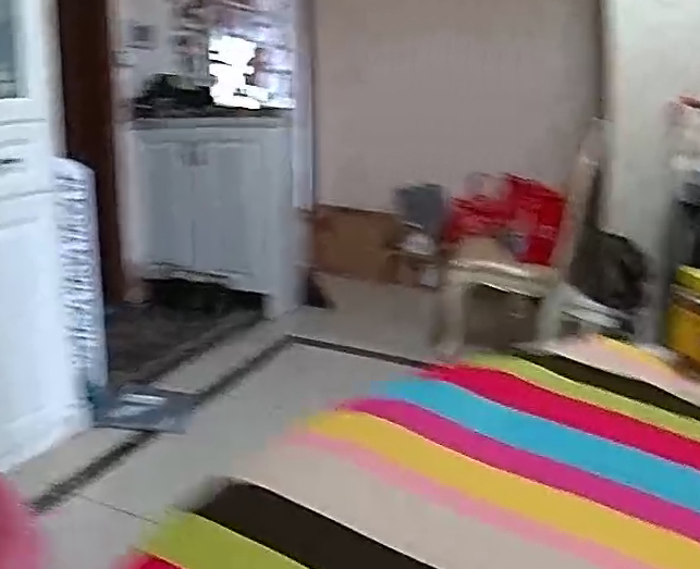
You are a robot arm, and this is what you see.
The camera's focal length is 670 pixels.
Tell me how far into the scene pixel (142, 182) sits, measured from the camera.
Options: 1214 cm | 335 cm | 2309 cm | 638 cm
335 cm
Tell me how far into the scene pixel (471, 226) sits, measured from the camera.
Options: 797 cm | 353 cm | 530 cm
353 cm
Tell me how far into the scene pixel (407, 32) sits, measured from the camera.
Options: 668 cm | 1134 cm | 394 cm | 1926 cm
394 cm
